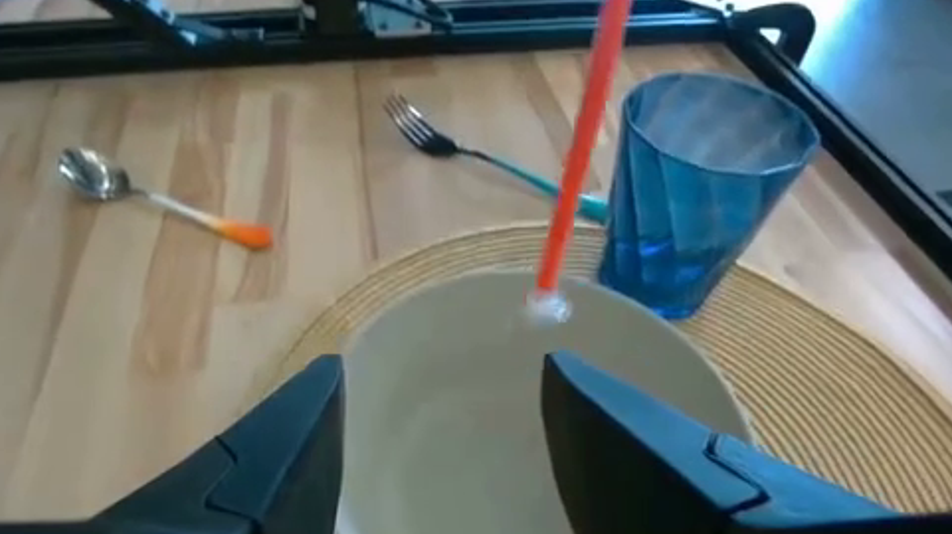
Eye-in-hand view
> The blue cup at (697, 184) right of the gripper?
Yep.
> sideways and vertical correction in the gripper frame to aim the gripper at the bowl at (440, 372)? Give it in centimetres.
Right by 1.1 cm and down by 9.9 cm.
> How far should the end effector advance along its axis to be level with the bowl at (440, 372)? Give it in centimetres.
18.6 cm.
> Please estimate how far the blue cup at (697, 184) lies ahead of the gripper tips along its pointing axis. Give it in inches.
7.6 in.
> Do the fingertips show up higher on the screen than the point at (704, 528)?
Yep.
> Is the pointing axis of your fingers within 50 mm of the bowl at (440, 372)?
Nope.
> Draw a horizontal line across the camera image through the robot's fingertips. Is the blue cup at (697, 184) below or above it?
Above.
